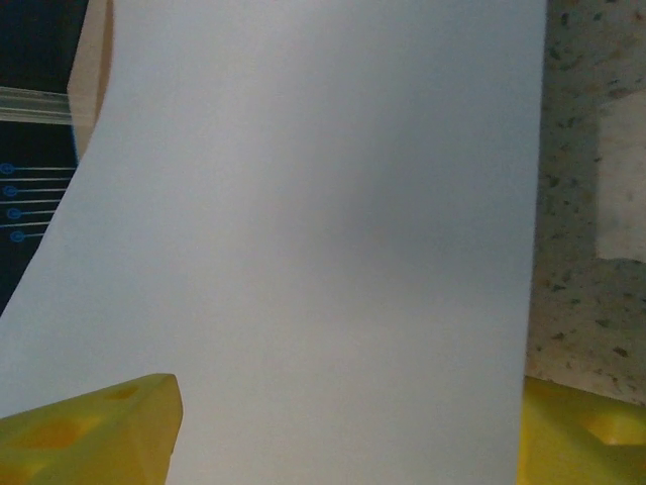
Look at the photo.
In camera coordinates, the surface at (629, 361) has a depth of 93 millimetres.
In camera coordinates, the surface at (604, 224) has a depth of 94 millimetres.
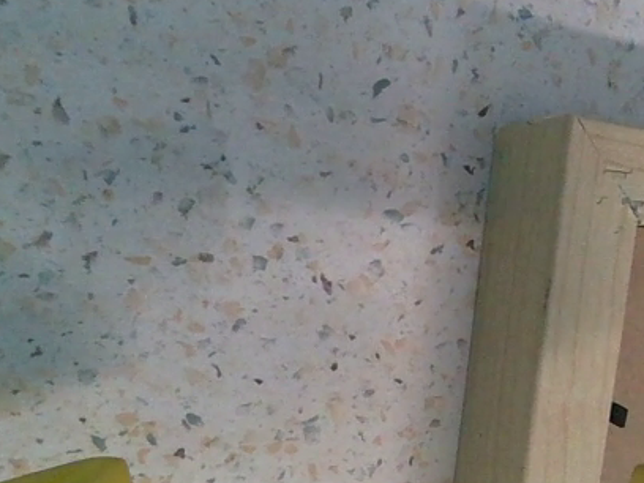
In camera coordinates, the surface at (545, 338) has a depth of 110 millimetres.
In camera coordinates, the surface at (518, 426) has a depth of 114 millimetres.
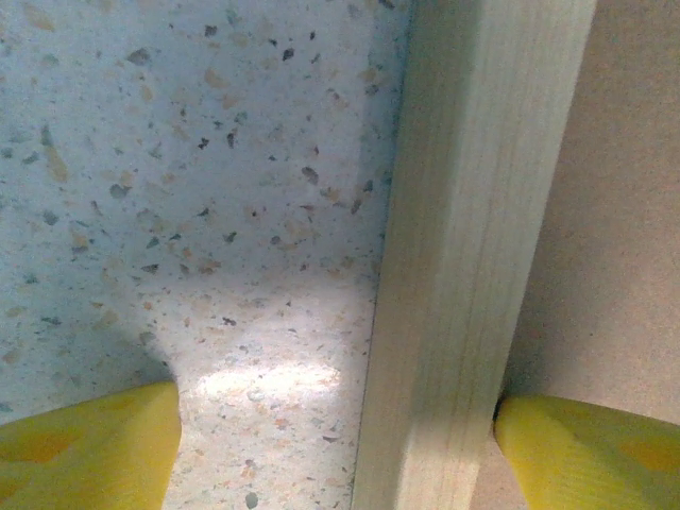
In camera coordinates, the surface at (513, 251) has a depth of 69 millimetres.
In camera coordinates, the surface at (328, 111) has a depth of 79 millimetres.
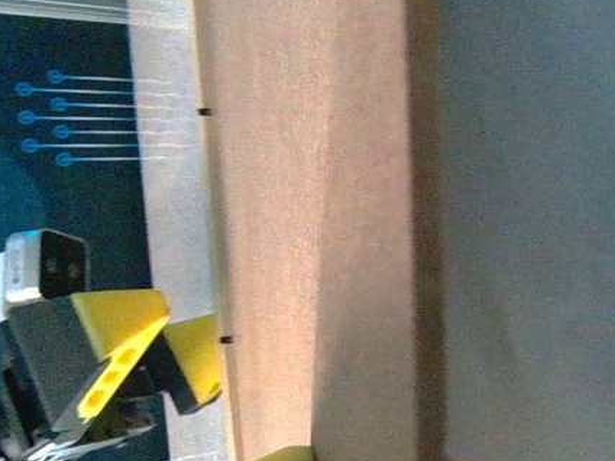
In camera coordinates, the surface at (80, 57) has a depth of 799 millimetres.
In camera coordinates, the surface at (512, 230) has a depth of 146 millimetres.
